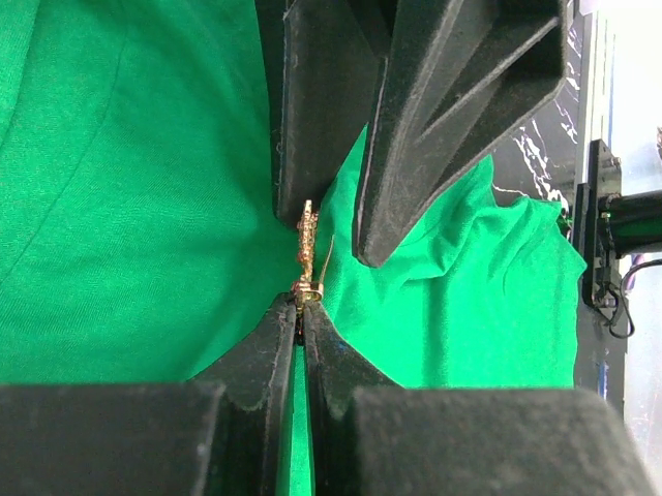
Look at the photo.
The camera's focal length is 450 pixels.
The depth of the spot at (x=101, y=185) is 151 mm.
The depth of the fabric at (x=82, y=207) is 146 mm.
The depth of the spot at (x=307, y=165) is 147 mm.
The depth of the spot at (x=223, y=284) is 179 mm.
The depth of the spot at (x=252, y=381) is 77 mm.
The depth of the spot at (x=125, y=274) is 154 mm.
